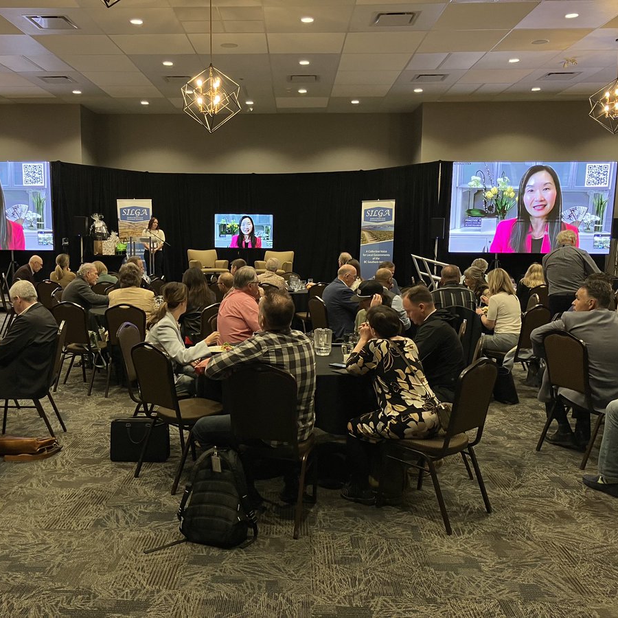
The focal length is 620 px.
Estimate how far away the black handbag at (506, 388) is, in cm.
604.7
